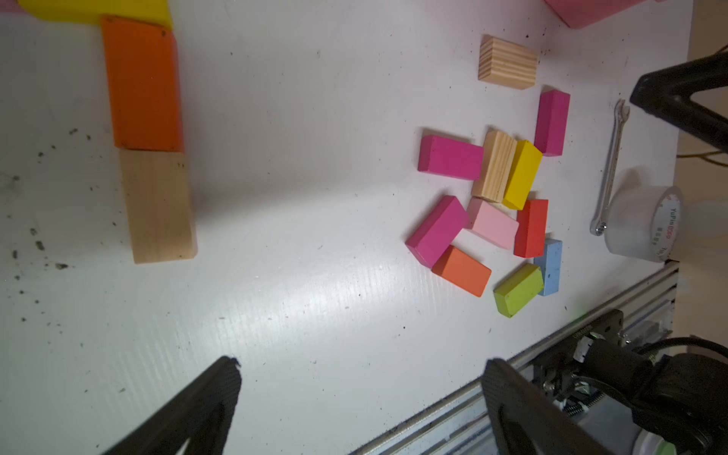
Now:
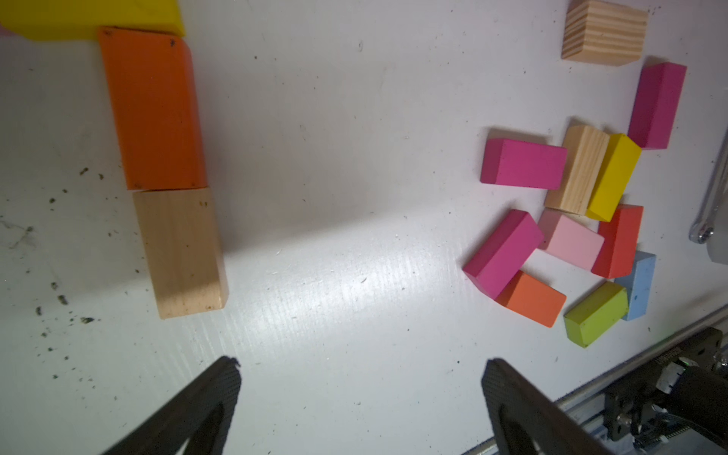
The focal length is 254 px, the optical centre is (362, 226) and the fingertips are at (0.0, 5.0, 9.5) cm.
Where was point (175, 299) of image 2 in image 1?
[149, 247]
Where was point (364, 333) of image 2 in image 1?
[320, 295]
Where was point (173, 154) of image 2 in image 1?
[157, 121]
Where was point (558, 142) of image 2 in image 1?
[479, 144]
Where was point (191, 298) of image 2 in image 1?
[164, 246]
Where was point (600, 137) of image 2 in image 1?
[509, 141]
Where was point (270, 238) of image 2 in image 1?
[237, 203]
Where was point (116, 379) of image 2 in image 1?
[84, 326]
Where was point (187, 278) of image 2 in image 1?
[162, 228]
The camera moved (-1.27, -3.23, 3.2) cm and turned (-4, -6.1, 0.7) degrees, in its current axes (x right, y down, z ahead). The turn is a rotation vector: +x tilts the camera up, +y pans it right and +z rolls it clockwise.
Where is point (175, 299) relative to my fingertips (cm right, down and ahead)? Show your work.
Match in image 1: (149, 247)
Lens distortion: small
Corrected for the turn = (149, 247) rotated by (4, 6.1, -0.7) degrees = (192, 231)
Parallax in y = 231 − 299 = -68 px
Pixels from centre = 231 − 226 = 5 px
Depth = (focal length × move down − pixels from centre × move ahead) ÷ parallax = (254 × (-3.23) − 5 × 3.2) ÷ (-68) = (-820.42 − 16) ÷ (-68) = -836.42 ÷ (-68) = 12.3 cm
Right of the camera ≈ -9.1 cm
Down from the camera ≈ 3.3 cm
From the fingertips = (right, down, depth) − fingertips = (-9.1, 3.3, 12.3) − (0.0, 5.0, 9.5) = (-9.1, -1.7, 2.8) cm
Would the fingertips close on that exact spot? no
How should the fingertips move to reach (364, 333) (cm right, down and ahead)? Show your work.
Match in image 1: (320, 295)
Lens distortion: small
Corrected for the turn = (320, 295) rotated by (4, 6.1, -0.7) degrees = (349, 276)
Parallax in y = 276 − 333 = -57 px
Pixels from centre = 276 − 226 = 50 px
Depth = (focal length × move down − pixels from centre × move ahead) ÷ parallax = (254 × (-3.23) − 50 × 3.2) ÷ (-57) = (-820.42 − 160) ÷ (-57) = -980.42 ÷ (-57) = 17.2 cm
Right of the camera ≈ 0.2 cm
Down from the camera ≈ 6.8 cm
From the fingertips = (right, down, depth) − fingertips = (0.2, 6.8, 17.2) − (0.0, 5.0, 9.5) = (0.2, 1.8, 7.7) cm
Would the fingertips close on that exact spot? no
